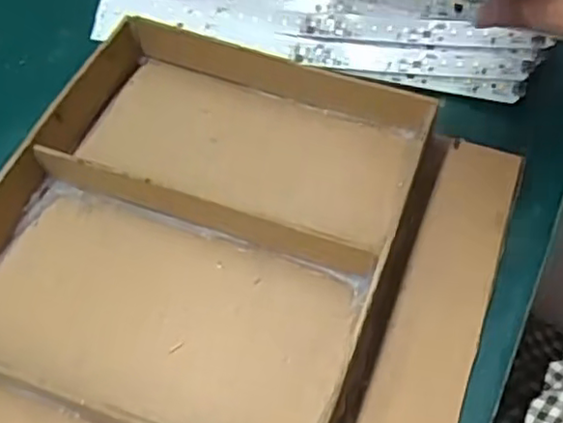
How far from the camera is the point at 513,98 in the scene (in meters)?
0.397

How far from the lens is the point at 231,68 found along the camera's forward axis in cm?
40.6

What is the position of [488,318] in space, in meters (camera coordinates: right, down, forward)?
(0.105, 0.054, 0.328)

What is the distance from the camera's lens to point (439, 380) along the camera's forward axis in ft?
1.014

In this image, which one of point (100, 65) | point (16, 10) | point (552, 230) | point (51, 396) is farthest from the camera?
point (16, 10)

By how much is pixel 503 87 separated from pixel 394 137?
7.7 centimetres

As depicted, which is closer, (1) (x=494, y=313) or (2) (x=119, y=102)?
(1) (x=494, y=313)

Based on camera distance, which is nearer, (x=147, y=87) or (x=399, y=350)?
(x=399, y=350)

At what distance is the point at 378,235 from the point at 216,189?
0.098 metres

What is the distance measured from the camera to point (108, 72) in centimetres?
40.4

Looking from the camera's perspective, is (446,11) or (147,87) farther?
(147,87)

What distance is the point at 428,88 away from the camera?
0.411 metres

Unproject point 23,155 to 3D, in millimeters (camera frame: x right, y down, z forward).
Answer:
(-141, -30, 359)

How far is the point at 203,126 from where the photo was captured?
40.2 centimetres

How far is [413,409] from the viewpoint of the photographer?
0.300 m

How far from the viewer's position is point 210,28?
0.447 meters

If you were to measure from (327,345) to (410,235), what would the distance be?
7.8 cm

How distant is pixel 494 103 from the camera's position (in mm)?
399

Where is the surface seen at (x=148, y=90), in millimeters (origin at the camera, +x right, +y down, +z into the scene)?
(-85, -77, 418)

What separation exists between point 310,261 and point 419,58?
159mm

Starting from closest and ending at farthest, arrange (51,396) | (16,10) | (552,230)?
(51,396) < (552,230) < (16,10)

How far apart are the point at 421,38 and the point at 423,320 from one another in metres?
0.191
